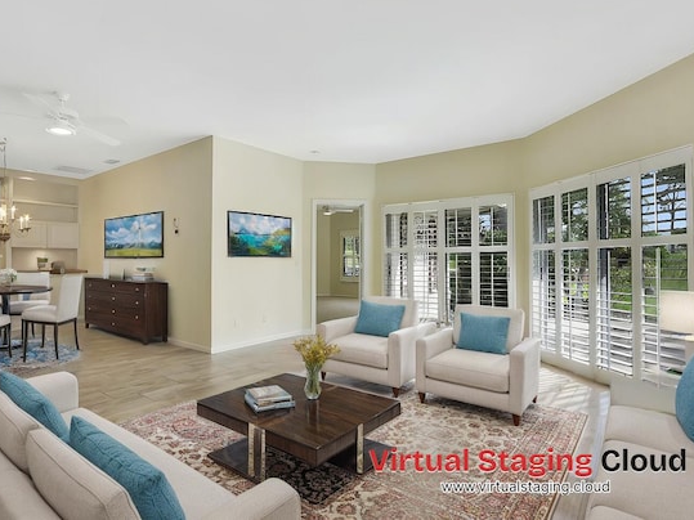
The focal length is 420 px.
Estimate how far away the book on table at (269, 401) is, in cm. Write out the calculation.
Endpoints: (244, 401), (292, 396)
Actual size ~ 29.3 cm
Size in pixels = sqrt((292 - 244)**2 + (401 - 396)**2) = 48 px
Distance from the camera = focal length * actual size / size in pixels = 420 * 29.3 / 48 = 256.4 cm
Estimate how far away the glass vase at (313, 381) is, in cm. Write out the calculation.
Endpoints: (312, 368), (312, 400)
Actual size ~ 20.8 cm
Size in pixels = 400 - 368 = 32 px
Distance from the camera = focal length * actual size / size in pixels = 420 * 20.8 / 32 = 273.0 cm
